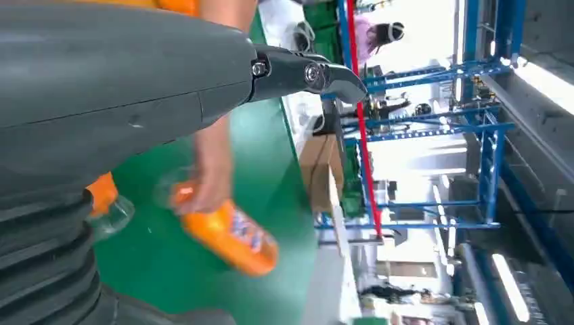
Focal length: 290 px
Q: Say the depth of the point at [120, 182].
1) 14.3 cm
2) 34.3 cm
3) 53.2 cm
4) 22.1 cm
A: 2
